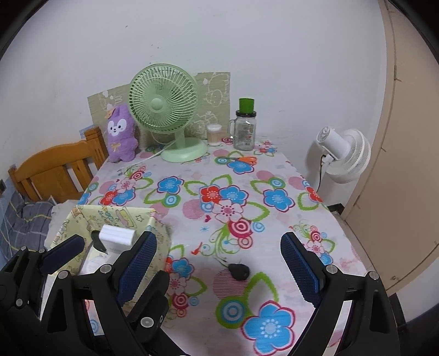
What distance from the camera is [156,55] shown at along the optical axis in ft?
1.465

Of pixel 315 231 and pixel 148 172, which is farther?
pixel 148 172

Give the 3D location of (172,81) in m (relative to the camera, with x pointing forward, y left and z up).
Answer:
(0.357, 0.116, 0.271)

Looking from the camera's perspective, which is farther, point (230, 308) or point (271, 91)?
point (271, 91)

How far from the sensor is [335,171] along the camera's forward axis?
2.120 feet

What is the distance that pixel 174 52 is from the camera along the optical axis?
45.3 cm

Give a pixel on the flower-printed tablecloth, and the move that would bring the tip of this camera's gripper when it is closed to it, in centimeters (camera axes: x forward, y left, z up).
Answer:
(219,191), offset (29.8, -0.2, 2.6)

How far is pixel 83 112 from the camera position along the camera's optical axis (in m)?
0.501

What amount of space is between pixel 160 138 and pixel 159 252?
1.776 feet

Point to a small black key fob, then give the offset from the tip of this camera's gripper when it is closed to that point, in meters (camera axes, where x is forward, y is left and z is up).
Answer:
[239, 270], offset (0.129, -0.035, -0.104)

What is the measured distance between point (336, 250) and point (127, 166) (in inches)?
26.54

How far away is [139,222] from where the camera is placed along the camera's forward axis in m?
0.261

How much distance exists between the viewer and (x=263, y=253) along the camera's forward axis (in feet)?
0.946

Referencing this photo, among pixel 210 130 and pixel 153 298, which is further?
pixel 210 130

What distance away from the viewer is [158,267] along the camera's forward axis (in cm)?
23.3

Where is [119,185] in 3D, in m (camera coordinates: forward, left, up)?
(0.459, 0.305, 0.006)

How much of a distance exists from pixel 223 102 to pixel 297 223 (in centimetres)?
52.5

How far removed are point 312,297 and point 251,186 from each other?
38.8cm

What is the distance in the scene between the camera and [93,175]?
688 mm
